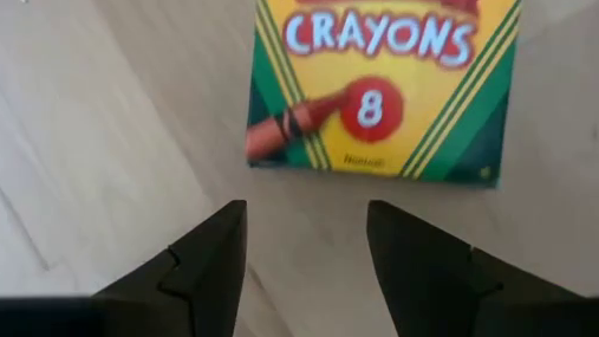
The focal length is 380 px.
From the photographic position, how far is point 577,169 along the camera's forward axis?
11.6cm

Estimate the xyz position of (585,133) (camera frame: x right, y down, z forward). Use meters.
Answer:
(0.083, -0.010, 0.115)

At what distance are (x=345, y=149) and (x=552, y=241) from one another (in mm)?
66

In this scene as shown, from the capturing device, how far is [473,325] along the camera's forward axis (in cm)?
6.3

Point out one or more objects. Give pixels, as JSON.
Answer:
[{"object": "crayon box", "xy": [384, 59]}]

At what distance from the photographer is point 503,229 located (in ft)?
0.390

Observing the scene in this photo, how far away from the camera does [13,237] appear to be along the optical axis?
5.28 inches

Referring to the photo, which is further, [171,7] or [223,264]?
[171,7]

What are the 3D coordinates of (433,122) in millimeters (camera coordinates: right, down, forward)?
(40, -14, 117)

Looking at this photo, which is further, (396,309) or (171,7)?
(171,7)

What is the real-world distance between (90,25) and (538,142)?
0.488ft

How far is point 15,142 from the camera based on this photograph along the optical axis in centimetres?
13.2

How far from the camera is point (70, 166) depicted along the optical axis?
0.130 meters

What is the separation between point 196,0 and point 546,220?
0.128 metres

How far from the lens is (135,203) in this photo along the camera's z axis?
129 millimetres

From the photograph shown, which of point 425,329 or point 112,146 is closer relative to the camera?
point 425,329

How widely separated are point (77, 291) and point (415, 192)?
0.395 feet

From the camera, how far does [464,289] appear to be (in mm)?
65
